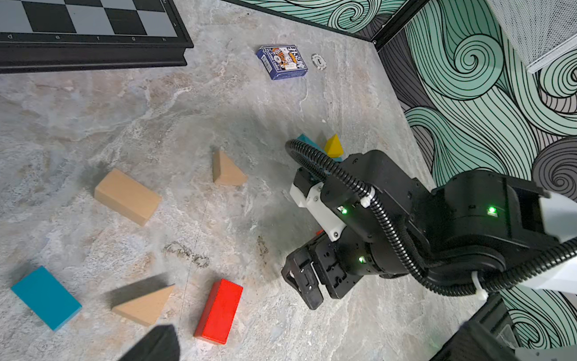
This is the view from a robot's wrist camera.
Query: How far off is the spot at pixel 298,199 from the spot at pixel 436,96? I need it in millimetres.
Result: 580 millimeters
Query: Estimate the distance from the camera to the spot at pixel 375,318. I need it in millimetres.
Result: 485 millimeters
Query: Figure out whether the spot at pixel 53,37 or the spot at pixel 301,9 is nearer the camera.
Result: the spot at pixel 53,37
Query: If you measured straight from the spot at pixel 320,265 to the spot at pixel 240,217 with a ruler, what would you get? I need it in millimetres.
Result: 135 millimeters
